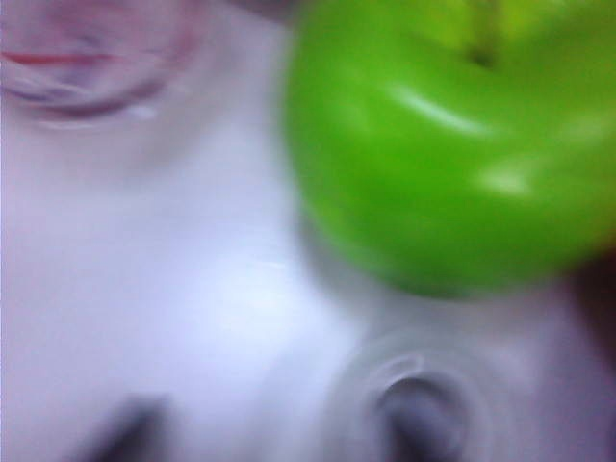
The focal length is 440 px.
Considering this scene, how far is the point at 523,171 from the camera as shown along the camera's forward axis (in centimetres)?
7.0

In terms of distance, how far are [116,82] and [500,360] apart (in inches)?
5.35

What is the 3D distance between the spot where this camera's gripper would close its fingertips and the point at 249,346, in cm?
2.4

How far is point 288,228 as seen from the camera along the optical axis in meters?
0.129

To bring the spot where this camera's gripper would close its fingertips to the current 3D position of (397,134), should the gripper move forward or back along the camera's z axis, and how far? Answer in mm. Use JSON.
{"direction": "back", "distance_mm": 22}

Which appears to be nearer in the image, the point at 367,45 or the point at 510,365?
the point at 367,45

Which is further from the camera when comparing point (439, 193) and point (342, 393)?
point (342, 393)

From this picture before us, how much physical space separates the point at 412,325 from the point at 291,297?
0.034 meters

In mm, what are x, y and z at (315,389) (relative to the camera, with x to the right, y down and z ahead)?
(0, 42, 115)

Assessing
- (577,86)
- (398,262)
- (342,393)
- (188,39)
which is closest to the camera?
(577,86)

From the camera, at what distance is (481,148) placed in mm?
70

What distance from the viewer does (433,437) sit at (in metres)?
0.111

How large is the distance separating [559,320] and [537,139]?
7.4 centimetres

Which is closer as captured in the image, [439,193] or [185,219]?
[439,193]

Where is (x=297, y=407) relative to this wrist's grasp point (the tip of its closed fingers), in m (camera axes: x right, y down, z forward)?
(0.005, 0.009, 0.017)

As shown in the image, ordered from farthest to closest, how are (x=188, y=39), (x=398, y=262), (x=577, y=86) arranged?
(x=188, y=39) → (x=398, y=262) → (x=577, y=86)

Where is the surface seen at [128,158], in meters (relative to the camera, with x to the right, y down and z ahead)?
(-0.057, -0.022, 0.136)

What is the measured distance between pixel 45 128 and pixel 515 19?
0.444 ft

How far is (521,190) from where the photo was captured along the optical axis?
7.1 centimetres

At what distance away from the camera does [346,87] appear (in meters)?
0.077

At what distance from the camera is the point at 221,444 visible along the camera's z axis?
4.32 inches

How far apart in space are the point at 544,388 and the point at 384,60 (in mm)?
95

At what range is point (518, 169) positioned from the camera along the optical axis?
7.0 cm

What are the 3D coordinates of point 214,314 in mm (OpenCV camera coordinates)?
(-27, 23, 121)

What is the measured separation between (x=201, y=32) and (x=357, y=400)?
0.413 ft

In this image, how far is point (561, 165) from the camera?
0.070 metres

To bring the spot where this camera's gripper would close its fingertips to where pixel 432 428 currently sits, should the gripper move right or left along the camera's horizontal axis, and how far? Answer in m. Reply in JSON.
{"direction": "right", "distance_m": 0.039}
